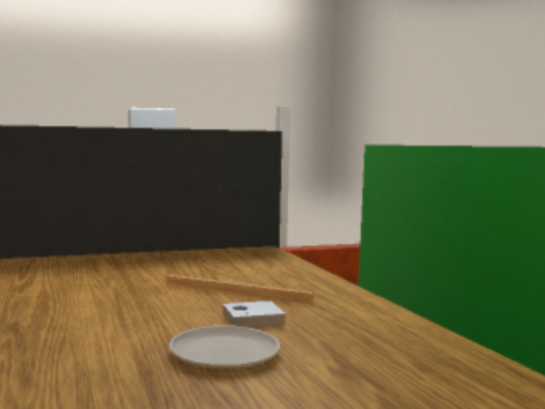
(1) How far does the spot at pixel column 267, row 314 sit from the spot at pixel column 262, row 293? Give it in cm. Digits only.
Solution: 15
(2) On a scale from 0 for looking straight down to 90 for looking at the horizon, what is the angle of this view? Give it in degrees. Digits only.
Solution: 84
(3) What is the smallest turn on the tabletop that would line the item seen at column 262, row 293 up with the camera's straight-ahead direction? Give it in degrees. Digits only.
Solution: 70
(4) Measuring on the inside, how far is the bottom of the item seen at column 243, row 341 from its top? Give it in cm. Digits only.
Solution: 1
